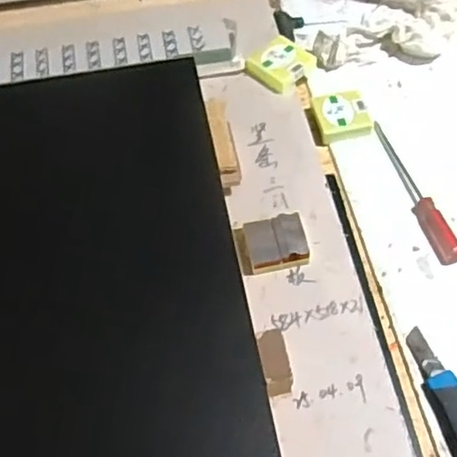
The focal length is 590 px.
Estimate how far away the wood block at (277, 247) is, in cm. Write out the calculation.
Edges: (238, 253), (307, 237)
Actual size ≈ 7.5 cm
Size in the image = √((307 - 238)² + (253 - 237)²) = 71 px
Distance = focal length · actual size / size in the image = 590 · 7.5 / 71 = 62.3 cm
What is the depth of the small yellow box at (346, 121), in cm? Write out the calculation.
Edges: (315, 123), (367, 109)
Actual size ≈ 6.9 cm
Size in the image = √((367 - 315)² + (123 - 109)²) = 54 px
Distance = focal length · actual size / size in the image = 590 · 6.9 / 54 = 75.4 cm
